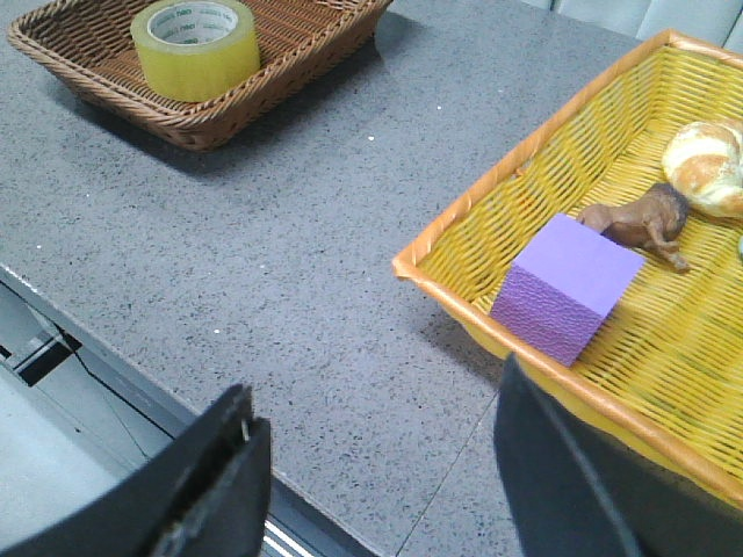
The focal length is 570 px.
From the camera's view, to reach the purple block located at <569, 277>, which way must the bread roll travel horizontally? Left
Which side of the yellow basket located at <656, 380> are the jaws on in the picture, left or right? Left
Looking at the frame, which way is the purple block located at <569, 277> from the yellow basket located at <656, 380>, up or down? Up
